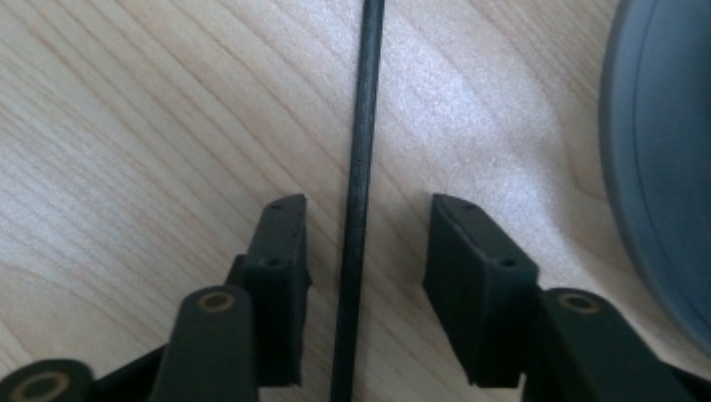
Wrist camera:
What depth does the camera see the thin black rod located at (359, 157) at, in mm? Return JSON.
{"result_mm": 107}
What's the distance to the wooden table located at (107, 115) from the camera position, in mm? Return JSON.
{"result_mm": 105}
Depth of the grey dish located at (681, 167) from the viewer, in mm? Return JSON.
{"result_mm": 108}
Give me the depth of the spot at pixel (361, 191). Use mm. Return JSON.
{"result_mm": 108}
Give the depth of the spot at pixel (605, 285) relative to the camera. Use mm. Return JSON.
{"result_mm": 114}
